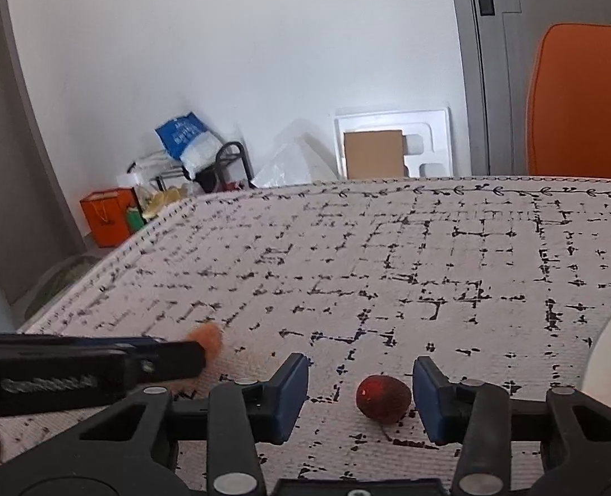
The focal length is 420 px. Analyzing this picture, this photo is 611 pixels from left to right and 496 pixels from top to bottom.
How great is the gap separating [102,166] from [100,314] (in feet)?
7.662

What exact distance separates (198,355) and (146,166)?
6.452 feet

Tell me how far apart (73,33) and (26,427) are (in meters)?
2.453

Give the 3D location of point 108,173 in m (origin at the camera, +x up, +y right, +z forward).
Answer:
(0.458, -1.220, 2.340)

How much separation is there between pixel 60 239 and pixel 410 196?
2.714 m

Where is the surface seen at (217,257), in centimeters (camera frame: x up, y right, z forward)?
(-0.8, -7.9, 36.8)

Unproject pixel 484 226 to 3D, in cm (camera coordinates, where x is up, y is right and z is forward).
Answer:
(1.7, 13.7, 30.1)

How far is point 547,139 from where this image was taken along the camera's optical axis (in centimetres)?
47.7

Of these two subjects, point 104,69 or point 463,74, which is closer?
point 463,74

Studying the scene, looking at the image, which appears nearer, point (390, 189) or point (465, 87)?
point (390, 189)

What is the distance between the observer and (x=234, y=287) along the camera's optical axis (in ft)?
1.042

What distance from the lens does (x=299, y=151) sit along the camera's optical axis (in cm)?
162.9

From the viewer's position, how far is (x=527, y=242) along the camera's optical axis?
0.271 metres

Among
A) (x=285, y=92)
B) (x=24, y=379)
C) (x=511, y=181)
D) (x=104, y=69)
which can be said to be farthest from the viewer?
(x=104, y=69)

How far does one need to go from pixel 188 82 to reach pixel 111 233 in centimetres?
107.2

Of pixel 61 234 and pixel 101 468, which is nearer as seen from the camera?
pixel 101 468

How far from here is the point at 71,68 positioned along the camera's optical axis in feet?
6.682

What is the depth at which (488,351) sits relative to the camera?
0.199 meters

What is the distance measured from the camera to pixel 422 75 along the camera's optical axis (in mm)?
1450

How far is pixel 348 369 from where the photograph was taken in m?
0.216

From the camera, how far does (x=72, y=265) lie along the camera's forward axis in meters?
2.384

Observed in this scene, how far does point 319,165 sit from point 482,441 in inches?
64.12

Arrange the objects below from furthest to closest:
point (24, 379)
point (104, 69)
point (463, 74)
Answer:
point (104, 69) > point (463, 74) > point (24, 379)
